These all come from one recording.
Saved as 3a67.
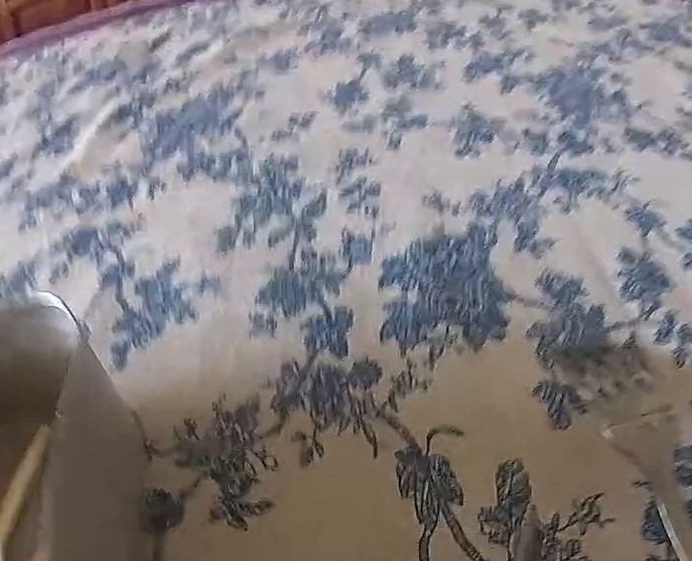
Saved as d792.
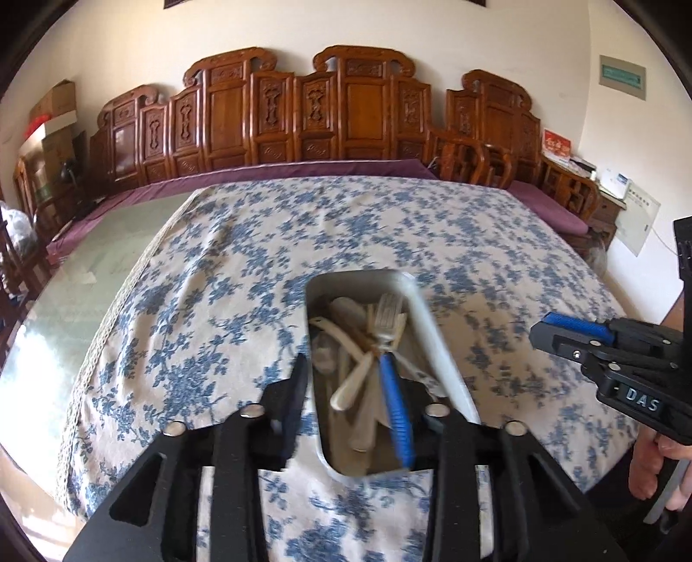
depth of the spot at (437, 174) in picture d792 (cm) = 111
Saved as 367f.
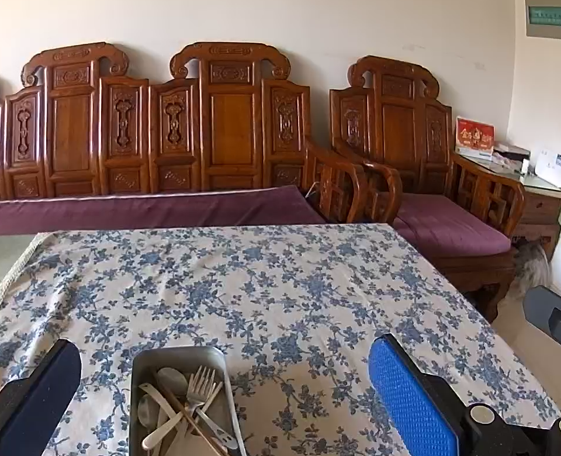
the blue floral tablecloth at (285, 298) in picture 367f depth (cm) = 67
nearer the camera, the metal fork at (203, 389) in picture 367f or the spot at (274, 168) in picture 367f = metal fork at (203, 389) in picture 367f
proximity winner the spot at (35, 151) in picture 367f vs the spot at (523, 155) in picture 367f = spot at (35, 151) in picture 367f
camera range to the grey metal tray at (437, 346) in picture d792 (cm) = 24
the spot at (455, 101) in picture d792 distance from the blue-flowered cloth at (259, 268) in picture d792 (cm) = 144
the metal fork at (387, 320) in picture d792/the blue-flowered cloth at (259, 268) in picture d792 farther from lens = blue-flowered cloth
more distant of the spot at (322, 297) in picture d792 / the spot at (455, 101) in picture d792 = spot at (455, 101) in picture d792
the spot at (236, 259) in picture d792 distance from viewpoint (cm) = 40
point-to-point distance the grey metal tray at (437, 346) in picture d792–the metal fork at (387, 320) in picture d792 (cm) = 7
